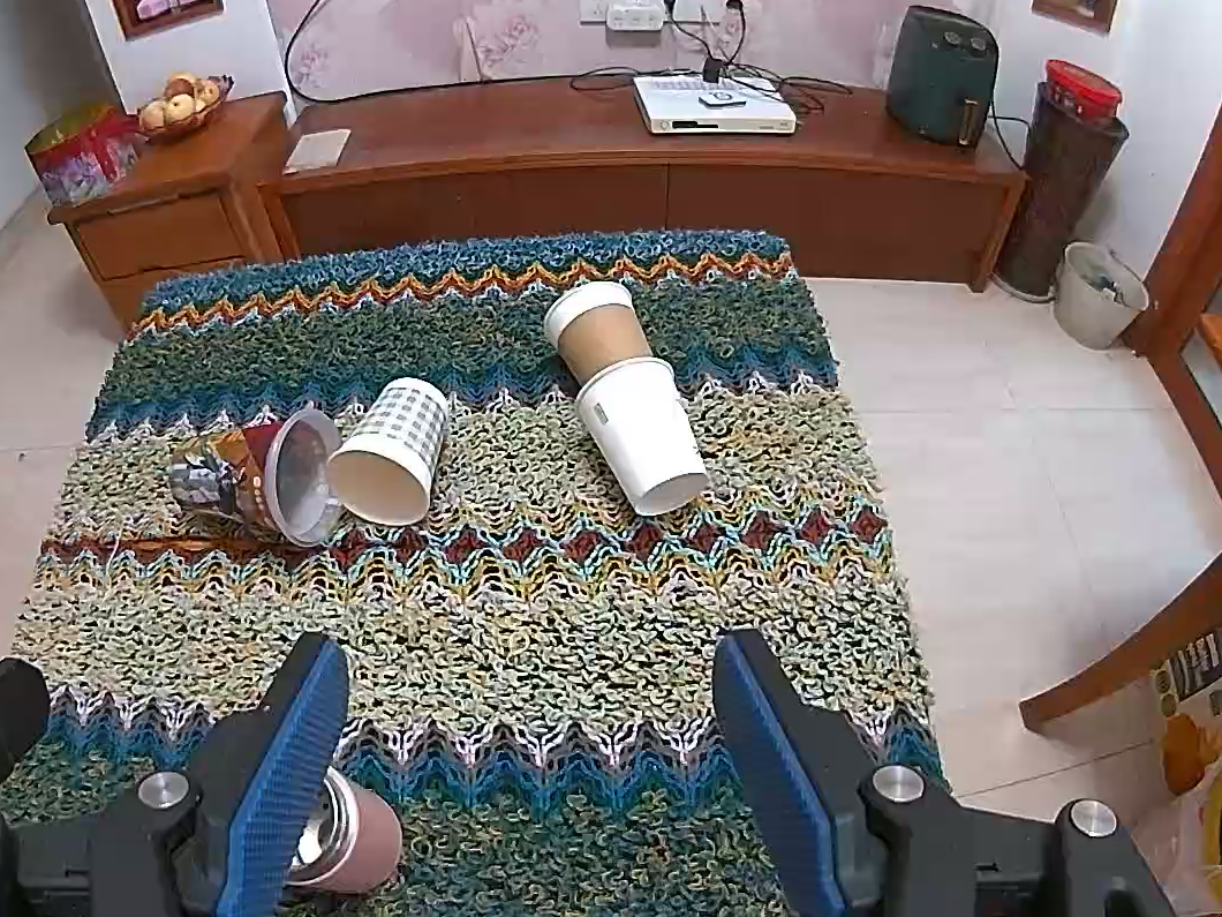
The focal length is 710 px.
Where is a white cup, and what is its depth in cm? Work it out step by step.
Pixel: (627, 407)
Opposite edges: (615, 363), (665, 511)
Size in the image = sqrt((665 - 615)^2 + (511 - 363)^2) = 156 px
Real size: about 9.8 cm
Distance from the camera = focal length * real size / size in the image = 710 * 9.8 / 156 = 44.6 cm
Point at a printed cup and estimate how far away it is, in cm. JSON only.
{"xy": [384, 464], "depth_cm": 42.7}
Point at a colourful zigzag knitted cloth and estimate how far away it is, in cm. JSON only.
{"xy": [582, 902], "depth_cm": 32.3}
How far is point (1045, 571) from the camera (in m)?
1.067
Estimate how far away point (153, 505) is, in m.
0.499
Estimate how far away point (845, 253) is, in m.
1.475
